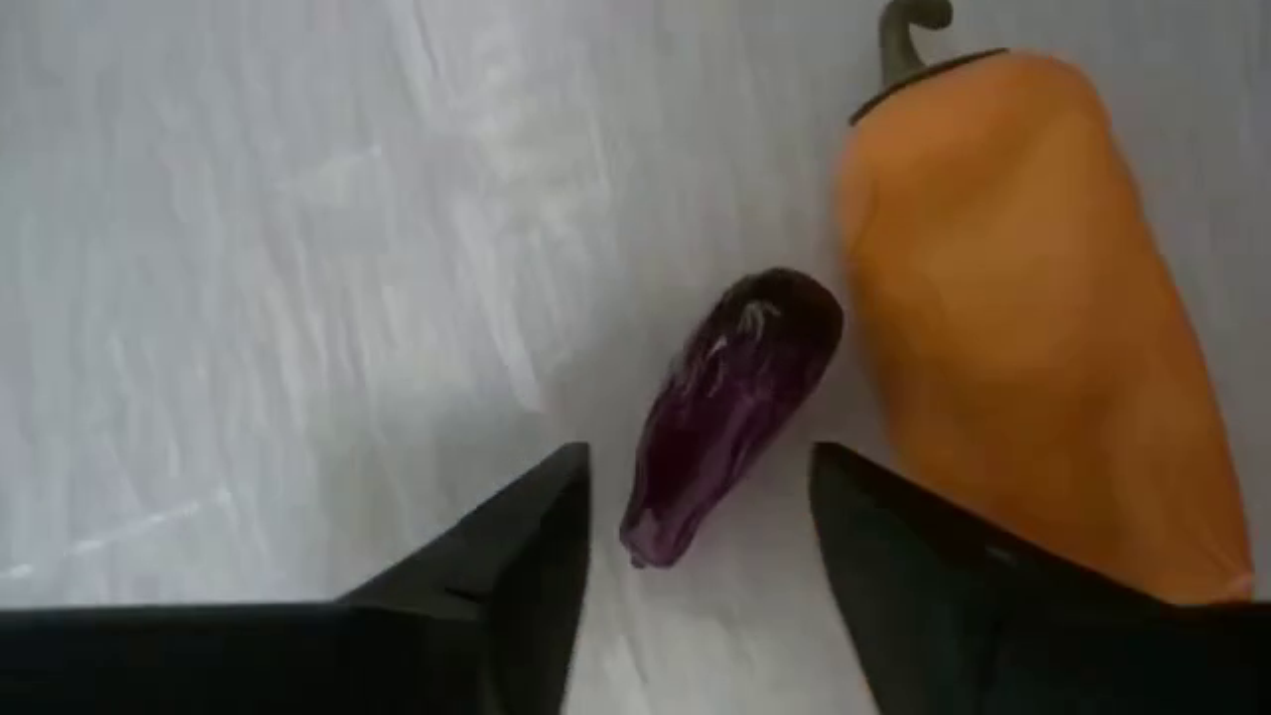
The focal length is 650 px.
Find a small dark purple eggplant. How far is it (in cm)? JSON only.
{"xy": [729, 410], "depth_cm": 9.6}
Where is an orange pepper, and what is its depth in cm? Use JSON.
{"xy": [1023, 320], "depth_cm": 8.4}
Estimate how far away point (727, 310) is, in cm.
9.7
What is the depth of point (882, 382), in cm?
10.3
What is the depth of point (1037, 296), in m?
0.08
